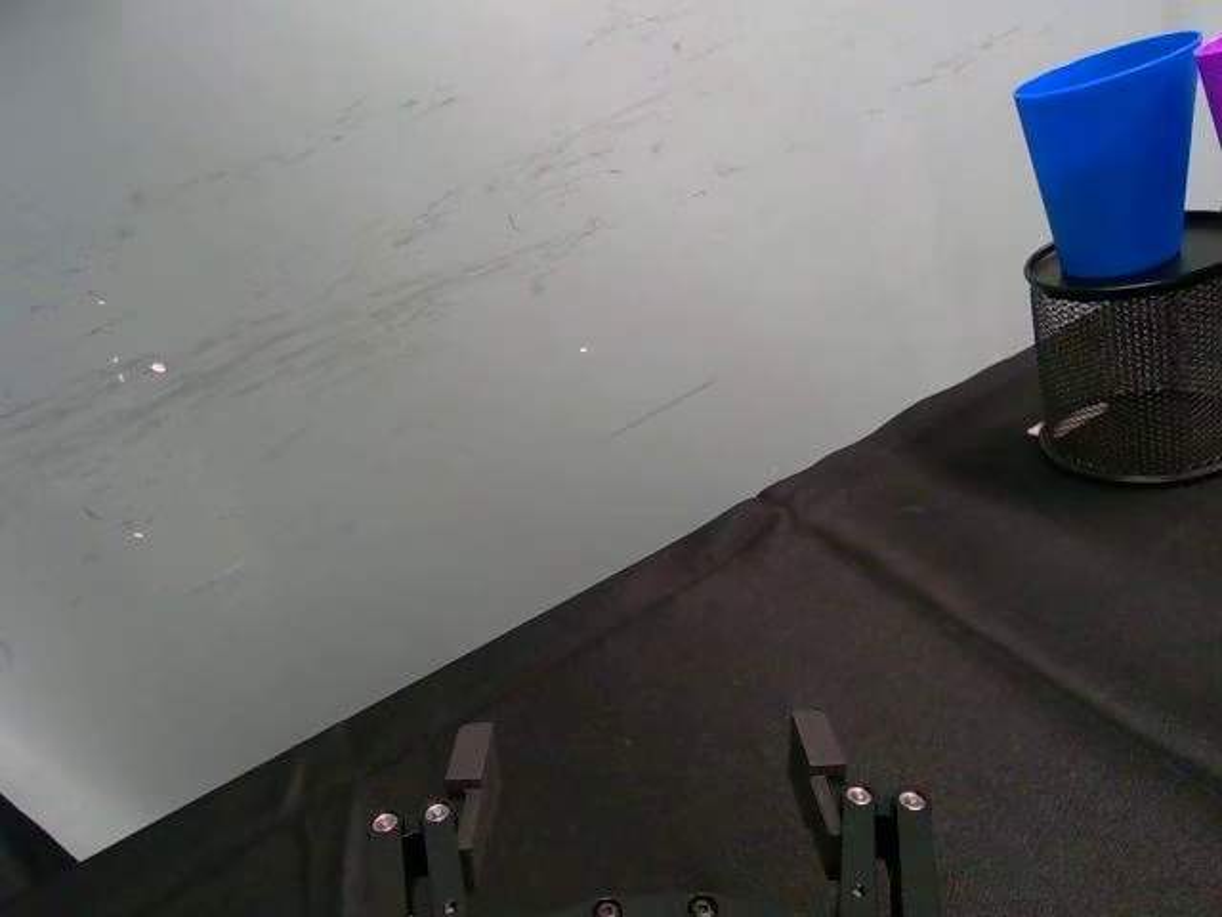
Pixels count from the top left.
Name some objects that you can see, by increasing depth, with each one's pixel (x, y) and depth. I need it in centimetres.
- blue plastic cup: [1108, 132], 28.4 cm
- black mesh basket: [1131, 369], 31.9 cm

